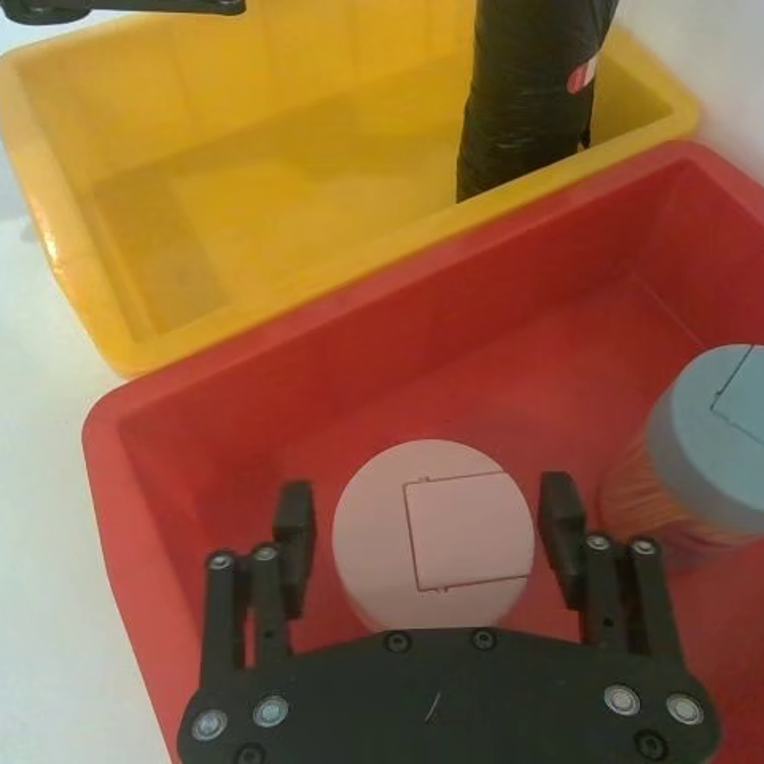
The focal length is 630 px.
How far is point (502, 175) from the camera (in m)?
0.247
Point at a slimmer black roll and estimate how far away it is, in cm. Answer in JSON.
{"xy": [535, 46], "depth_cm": 20.2}
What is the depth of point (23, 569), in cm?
23.2
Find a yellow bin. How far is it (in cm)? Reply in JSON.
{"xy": [220, 167], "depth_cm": 31.9}
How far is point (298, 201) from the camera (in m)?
0.309
